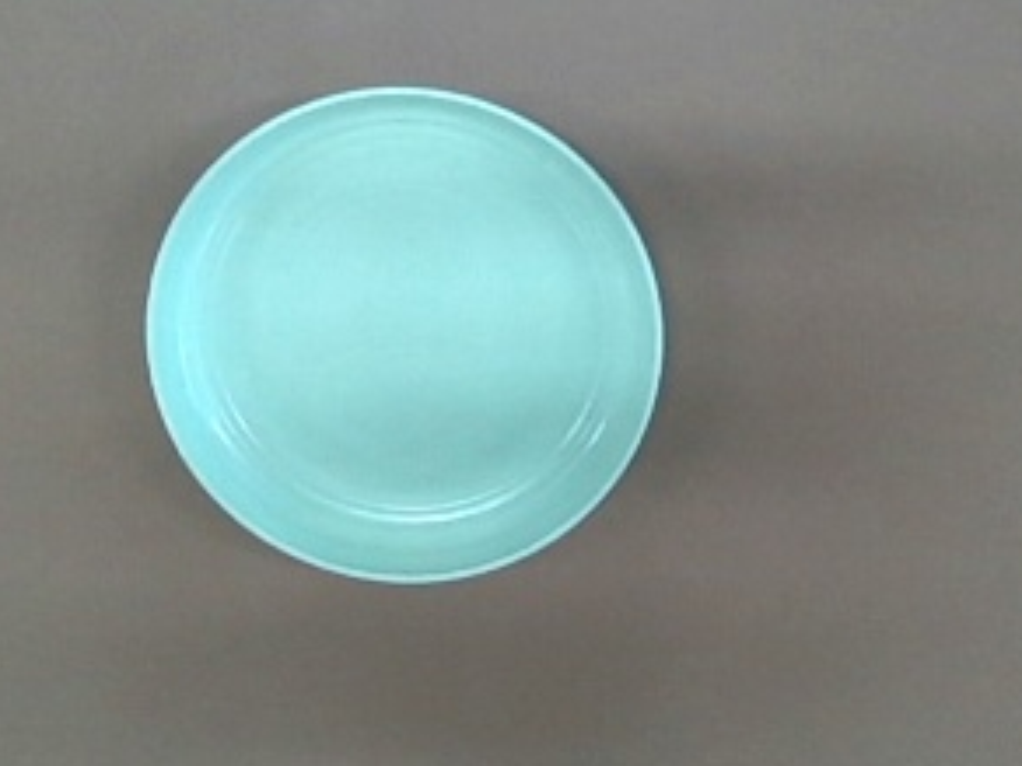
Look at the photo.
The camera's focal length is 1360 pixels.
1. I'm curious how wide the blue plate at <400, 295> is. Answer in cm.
about 19.7 cm
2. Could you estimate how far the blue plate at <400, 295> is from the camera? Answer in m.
about 0.536 m
